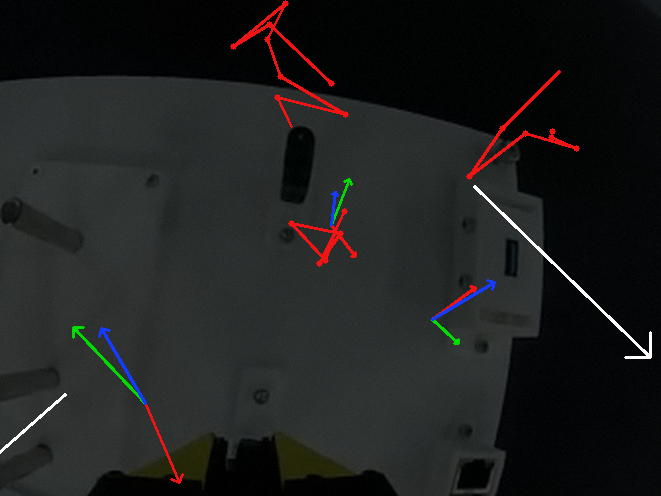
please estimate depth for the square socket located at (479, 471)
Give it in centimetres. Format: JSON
{"estimate_cm": 11.9}
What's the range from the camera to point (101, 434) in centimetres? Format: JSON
{"estimate_cm": 11.6}
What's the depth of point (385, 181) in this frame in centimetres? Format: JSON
{"estimate_cm": 15.2}
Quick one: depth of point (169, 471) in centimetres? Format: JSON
{"estimate_cm": 7.5}
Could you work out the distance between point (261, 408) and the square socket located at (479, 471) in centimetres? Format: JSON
{"estimate_cm": 7.8}
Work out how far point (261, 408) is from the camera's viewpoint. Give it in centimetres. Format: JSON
{"estimate_cm": 12.9}
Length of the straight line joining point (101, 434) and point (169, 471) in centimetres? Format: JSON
{"estimate_cm": 6.2}
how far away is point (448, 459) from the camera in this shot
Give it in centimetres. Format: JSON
{"estimate_cm": 12.4}
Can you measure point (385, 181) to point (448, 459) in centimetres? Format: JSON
{"estimate_cm": 10.1}
